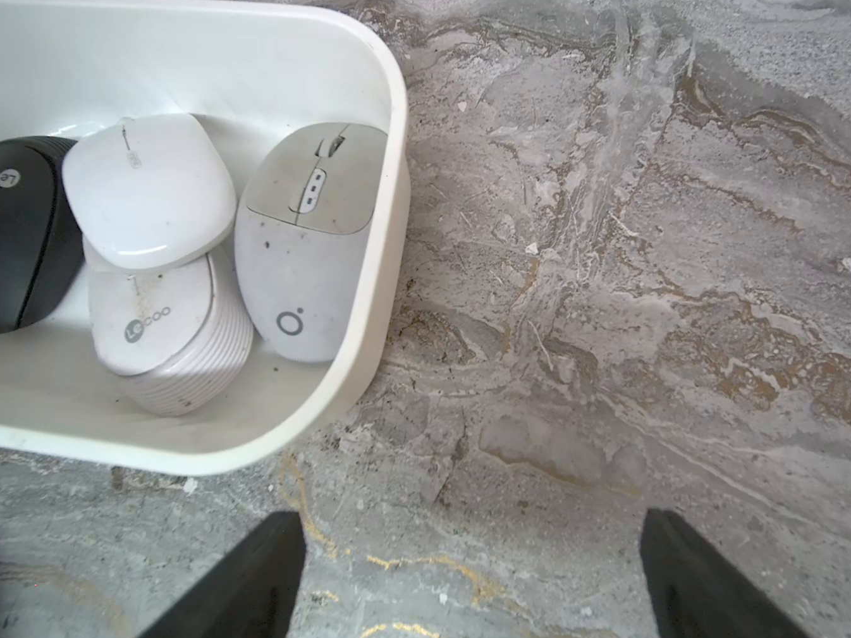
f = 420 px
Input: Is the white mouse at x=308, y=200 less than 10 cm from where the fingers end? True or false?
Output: false
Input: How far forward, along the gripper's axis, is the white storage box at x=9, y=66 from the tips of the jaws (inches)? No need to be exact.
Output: approximately 7 in
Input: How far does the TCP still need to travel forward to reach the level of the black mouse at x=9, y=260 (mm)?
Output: approximately 112 mm
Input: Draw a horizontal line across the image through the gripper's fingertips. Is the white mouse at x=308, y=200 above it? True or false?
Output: true
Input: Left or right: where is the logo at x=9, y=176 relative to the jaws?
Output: left
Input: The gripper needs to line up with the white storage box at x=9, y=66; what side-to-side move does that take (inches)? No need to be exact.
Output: 9 in to the left
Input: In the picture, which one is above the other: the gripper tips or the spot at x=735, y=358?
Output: the spot at x=735, y=358
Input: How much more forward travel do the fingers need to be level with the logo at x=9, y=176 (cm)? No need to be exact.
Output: approximately 14 cm
